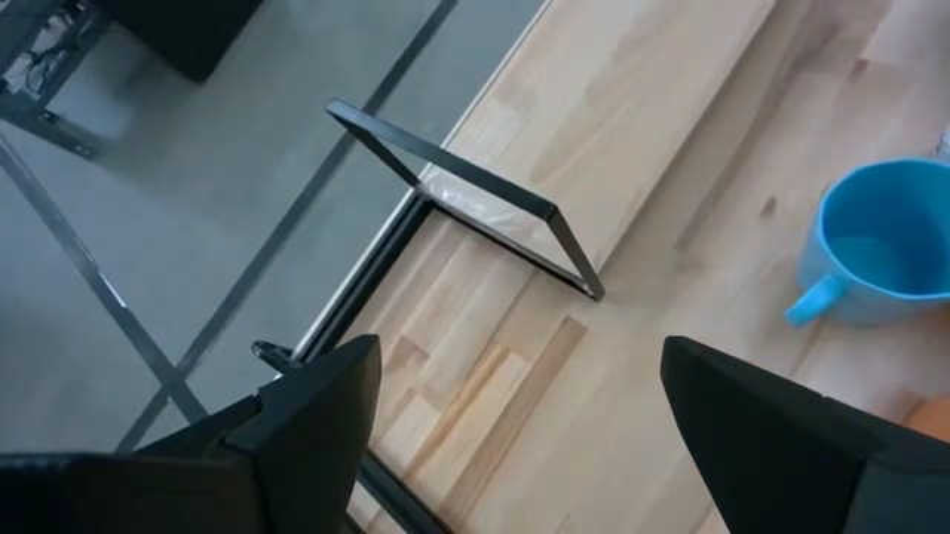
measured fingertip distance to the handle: 26.0 centimeters
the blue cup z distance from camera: 34.2 centimeters
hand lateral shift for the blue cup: right 27.5 centimeters
